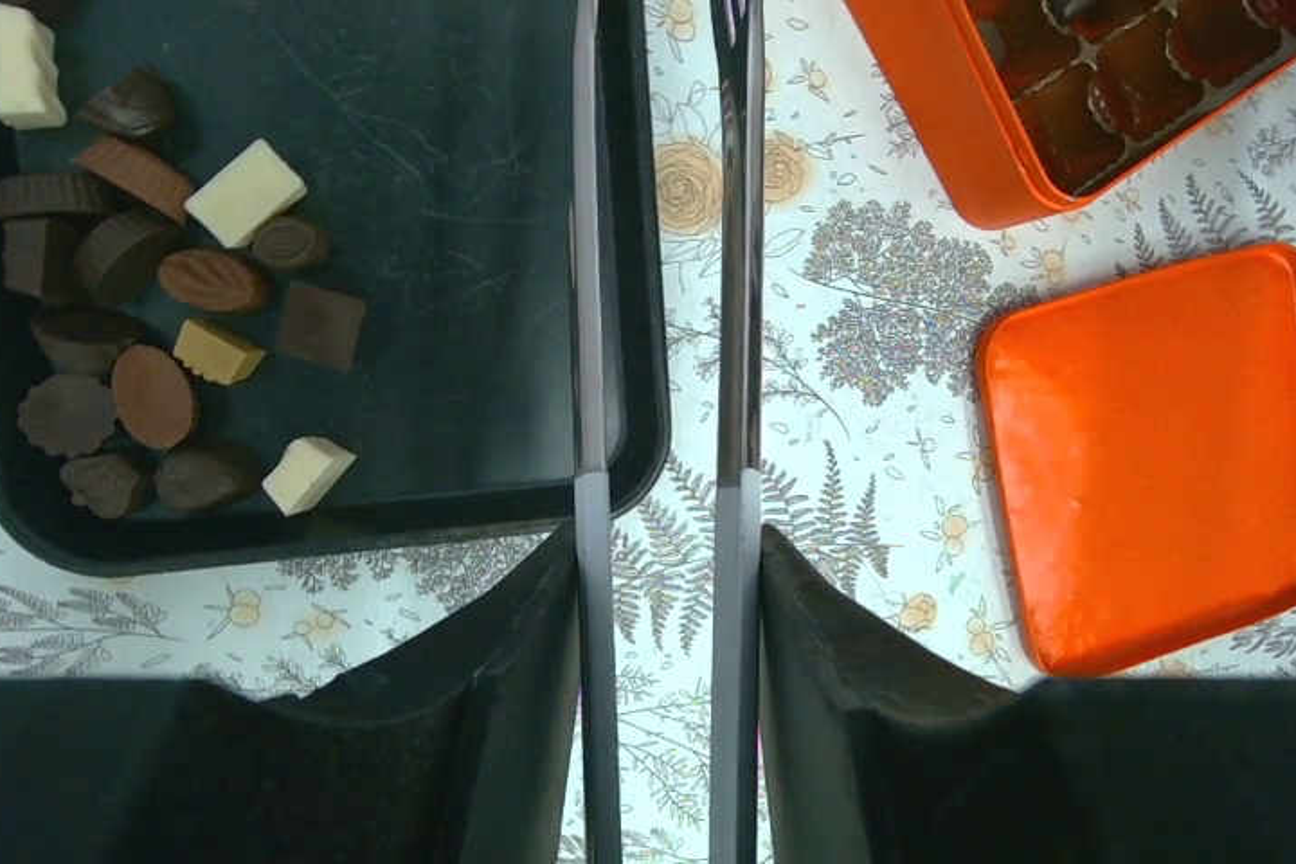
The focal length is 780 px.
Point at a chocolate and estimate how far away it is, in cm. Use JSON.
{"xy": [65, 414], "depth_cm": 26.8}
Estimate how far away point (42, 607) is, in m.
0.291
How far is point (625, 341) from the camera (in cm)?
32.0
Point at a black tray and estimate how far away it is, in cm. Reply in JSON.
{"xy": [405, 98], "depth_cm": 29.8}
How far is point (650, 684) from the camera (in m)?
0.342
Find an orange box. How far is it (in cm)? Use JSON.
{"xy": [1152, 378], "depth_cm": 37.3}
